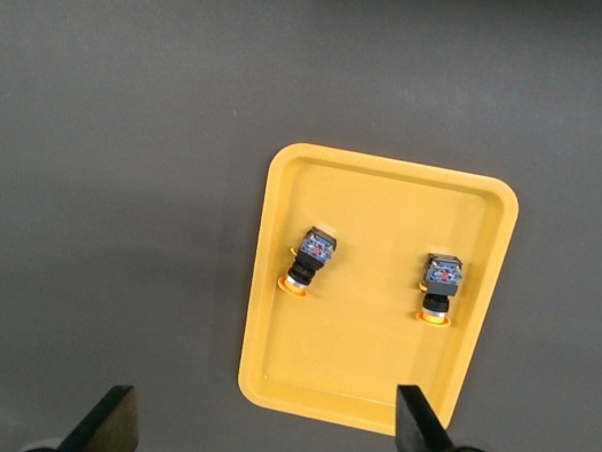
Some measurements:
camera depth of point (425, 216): 0.51 meters
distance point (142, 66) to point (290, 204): 0.23 meters
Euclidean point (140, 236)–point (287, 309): 0.21 meters
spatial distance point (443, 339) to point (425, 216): 0.16 meters
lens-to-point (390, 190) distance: 0.50 meters
